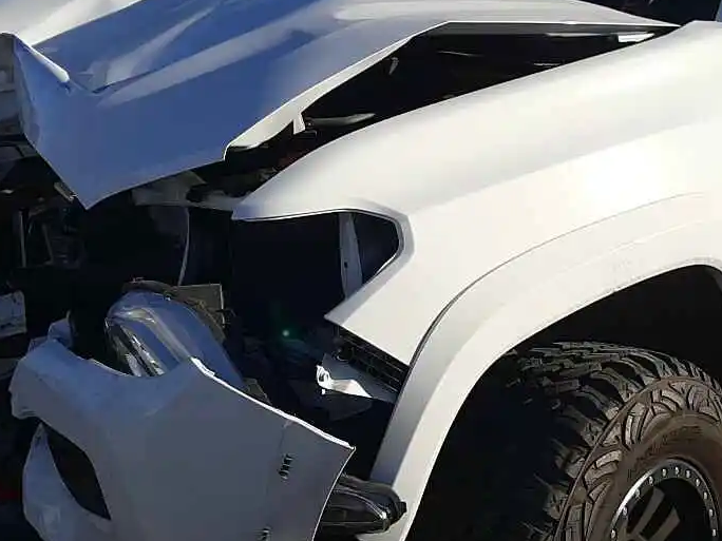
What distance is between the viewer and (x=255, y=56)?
8.46ft

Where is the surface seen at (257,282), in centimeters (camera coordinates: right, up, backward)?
(-18, -2, -250)

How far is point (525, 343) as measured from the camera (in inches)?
102

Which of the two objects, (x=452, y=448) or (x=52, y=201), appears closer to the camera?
(x=452, y=448)

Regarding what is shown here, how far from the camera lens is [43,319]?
3002 mm

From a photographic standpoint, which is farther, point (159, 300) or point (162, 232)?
point (162, 232)

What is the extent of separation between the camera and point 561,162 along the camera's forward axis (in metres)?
2.47

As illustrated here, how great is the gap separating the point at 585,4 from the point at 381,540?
137cm

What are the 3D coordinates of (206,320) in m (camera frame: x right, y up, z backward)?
(-0.26, -0.08, -2.34)

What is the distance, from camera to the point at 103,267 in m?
2.91

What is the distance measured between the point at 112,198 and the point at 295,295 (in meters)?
0.63

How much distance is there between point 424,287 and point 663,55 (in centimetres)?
80

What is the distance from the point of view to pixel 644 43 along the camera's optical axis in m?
2.81

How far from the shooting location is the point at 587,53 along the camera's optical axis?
3.00 meters

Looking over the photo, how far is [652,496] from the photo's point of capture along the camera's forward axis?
2.62m

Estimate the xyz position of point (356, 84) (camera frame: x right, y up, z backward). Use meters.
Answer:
(-0.01, 0.40, -3.00)

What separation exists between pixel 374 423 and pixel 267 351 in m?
0.24

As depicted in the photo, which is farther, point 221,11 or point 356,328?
point 221,11

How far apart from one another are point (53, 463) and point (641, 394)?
1.03m

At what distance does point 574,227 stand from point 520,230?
13 centimetres

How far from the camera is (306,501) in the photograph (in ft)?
7.10
